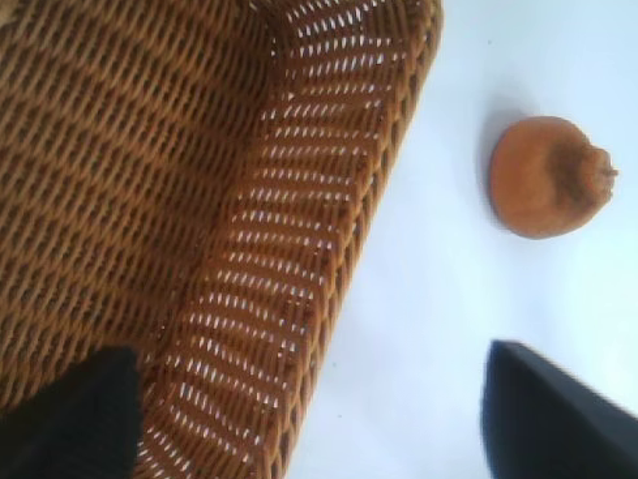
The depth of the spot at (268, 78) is 35.2 centimetres.
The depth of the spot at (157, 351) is 32.5 centimetres.
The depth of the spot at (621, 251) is 59.0 centimetres.
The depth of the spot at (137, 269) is 32.0 centimetres.
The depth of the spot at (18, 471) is 7.8 centimetres.
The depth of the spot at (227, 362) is 30.8 centimetres.
